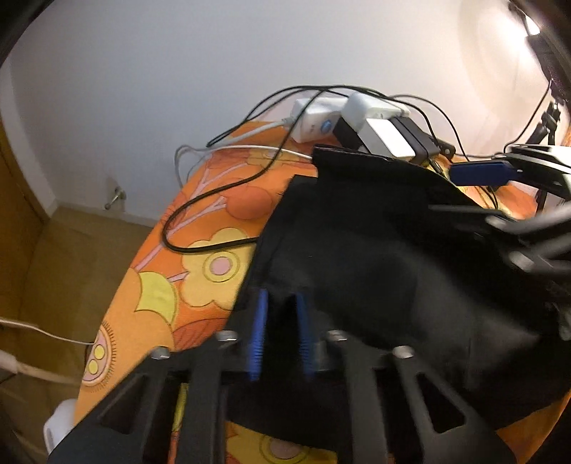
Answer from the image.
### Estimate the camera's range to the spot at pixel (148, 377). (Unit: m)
~0.052 metres.

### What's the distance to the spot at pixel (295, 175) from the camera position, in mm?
~206 millimetres.

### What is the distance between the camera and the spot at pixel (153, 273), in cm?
~14.3 centimetres.

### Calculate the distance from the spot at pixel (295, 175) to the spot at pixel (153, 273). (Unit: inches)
~6.0 inches.

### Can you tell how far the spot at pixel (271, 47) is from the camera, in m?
~0.226 metres.

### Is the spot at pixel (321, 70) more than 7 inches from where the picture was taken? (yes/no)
Yes.

